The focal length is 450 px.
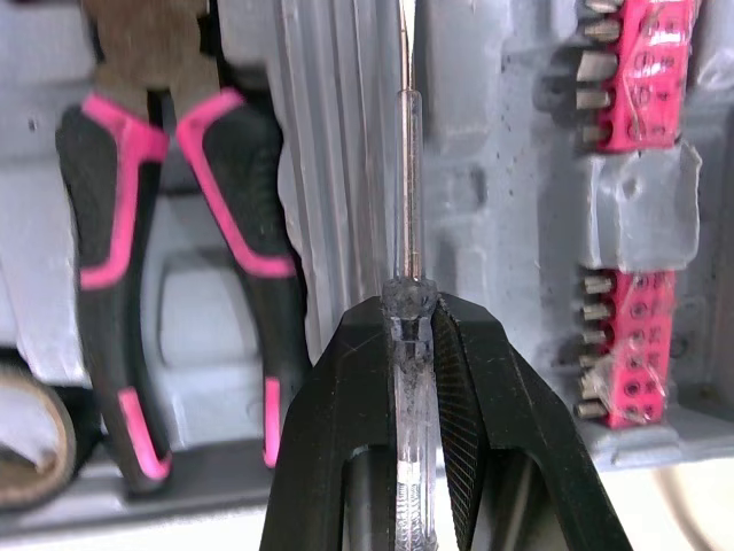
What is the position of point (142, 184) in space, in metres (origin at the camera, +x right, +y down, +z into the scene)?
(-0.051, -0.020, 0.103)

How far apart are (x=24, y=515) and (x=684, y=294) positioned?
19.7cm

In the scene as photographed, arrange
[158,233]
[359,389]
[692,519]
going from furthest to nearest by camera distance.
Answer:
[692,519], [158,233], [359,389]

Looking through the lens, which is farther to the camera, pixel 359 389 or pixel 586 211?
pixel 586 211

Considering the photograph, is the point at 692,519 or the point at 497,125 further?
the point at 692,519

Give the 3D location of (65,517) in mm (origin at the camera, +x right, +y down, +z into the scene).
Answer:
(-81, 66, 121)

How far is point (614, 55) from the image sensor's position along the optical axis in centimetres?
11.0

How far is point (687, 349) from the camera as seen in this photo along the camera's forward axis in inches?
5.43

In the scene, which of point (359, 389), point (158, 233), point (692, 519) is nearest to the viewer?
point (359, 389)

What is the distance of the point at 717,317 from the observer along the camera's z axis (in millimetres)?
137

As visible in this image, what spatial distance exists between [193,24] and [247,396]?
3.67 inches

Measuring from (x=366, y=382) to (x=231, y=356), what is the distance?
67 mm

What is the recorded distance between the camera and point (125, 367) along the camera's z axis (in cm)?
11.4

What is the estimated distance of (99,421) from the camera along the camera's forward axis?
0.12 meters

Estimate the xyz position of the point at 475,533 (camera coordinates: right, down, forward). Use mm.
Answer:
(16, 37, 64)

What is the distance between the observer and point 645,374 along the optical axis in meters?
0.13

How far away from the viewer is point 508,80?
0.382ft

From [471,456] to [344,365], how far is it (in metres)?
0.02

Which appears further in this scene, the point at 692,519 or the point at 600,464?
the point at 692,519

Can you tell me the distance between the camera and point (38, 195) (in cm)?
10.5

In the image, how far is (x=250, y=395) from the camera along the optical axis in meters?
0.12

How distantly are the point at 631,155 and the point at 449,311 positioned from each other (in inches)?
2.72
